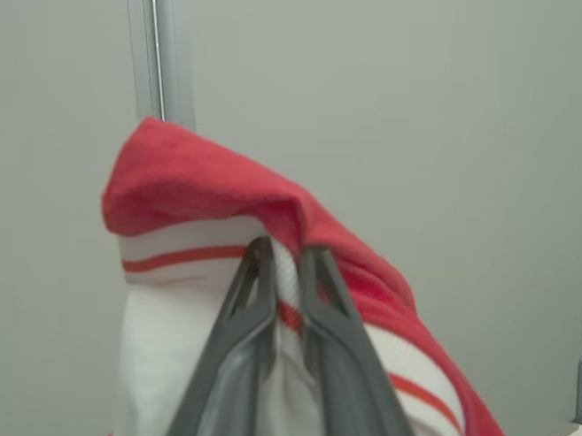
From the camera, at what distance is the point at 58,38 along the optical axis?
0.481 metres

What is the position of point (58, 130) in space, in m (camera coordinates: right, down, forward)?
(-0.264, -0.099, 0.491)

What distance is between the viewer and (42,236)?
0.489 meters

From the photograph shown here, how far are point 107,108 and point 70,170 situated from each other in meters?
0.086

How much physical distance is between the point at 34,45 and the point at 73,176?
0.147 meters

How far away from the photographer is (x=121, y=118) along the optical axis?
531mm

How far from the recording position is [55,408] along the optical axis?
507mm

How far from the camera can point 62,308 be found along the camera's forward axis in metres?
0.506

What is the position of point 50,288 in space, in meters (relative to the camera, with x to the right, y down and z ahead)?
(-0.277, 0.082, 0.497)

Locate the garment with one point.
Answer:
(190, 181)

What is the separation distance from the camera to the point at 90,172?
0.515 m

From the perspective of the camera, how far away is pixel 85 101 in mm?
506

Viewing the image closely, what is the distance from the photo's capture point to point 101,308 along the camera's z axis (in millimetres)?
531

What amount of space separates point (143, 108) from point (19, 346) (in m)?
0.311
